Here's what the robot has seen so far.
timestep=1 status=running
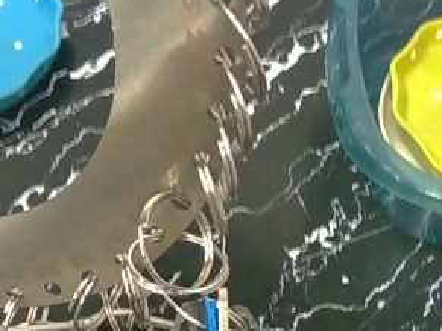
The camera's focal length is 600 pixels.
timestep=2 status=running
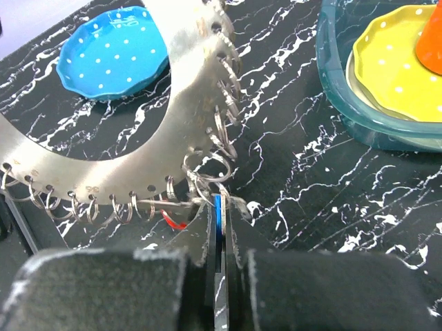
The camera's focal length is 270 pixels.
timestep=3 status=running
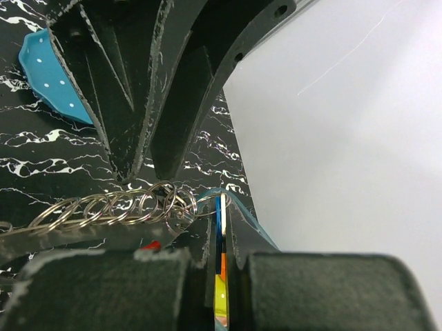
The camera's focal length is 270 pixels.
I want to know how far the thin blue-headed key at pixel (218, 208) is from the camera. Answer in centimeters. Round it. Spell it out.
Twelve centimetres
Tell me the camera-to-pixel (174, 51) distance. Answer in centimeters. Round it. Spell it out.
Eleven centimetres
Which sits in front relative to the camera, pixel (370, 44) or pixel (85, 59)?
Pixel (85, 59)
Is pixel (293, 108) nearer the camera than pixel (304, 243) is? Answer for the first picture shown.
No
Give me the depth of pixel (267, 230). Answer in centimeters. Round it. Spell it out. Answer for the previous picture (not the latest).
Thirty centimetres
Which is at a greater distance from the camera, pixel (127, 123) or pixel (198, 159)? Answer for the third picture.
Pixel (198, 159)
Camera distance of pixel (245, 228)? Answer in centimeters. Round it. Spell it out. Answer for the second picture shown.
Ten centimetres
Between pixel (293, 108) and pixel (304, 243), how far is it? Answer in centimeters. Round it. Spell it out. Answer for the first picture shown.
Twelve centimetres
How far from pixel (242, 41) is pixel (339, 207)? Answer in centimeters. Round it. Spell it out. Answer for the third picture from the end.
Thirty centimetres
